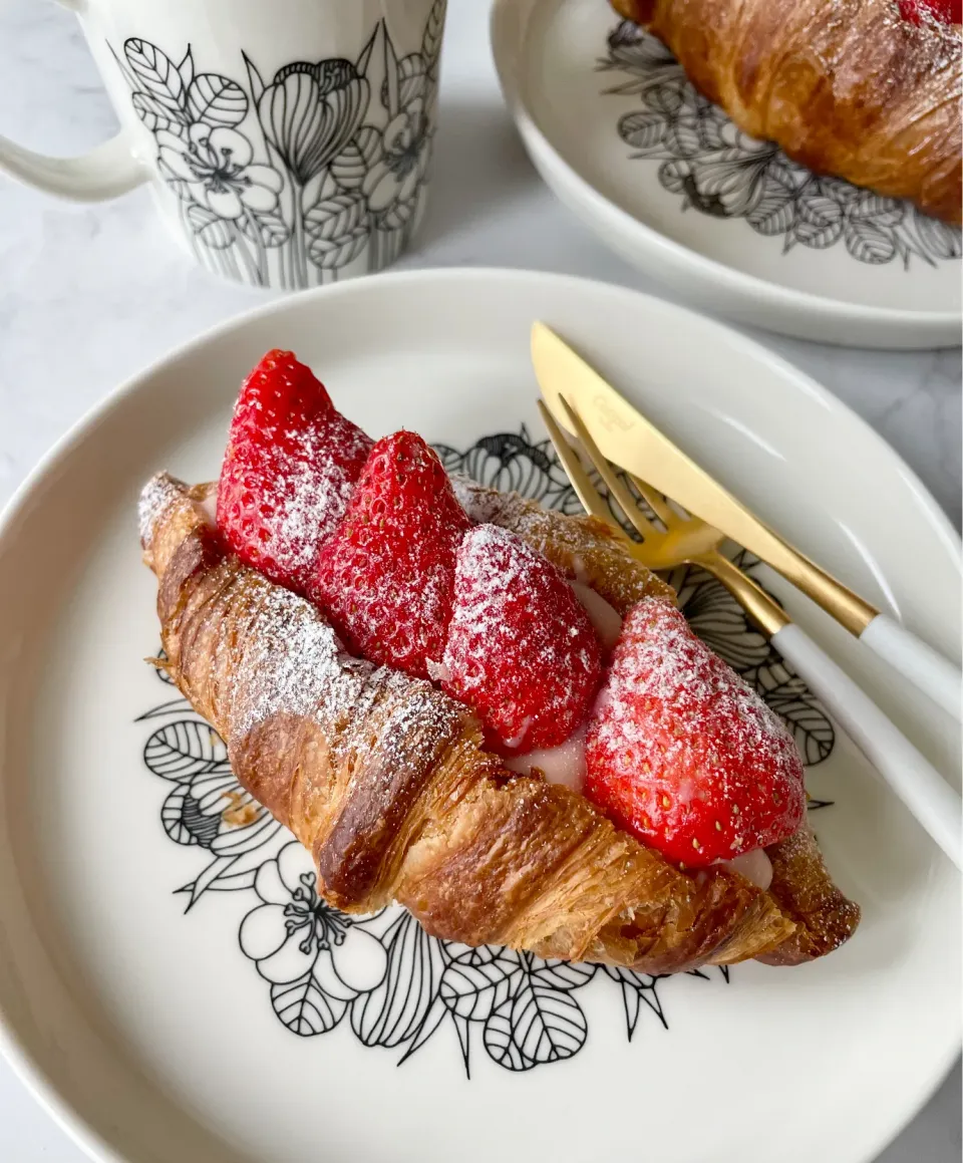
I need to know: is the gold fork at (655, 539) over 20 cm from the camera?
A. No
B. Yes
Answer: B
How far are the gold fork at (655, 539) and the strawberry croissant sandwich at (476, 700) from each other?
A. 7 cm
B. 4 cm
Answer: A
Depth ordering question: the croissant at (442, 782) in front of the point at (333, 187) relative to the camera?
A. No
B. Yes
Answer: B
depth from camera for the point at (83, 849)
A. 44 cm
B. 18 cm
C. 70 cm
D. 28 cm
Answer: D
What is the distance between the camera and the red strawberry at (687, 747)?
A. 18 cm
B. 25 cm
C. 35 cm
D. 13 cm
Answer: B
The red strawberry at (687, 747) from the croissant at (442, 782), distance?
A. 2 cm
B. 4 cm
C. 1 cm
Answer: B
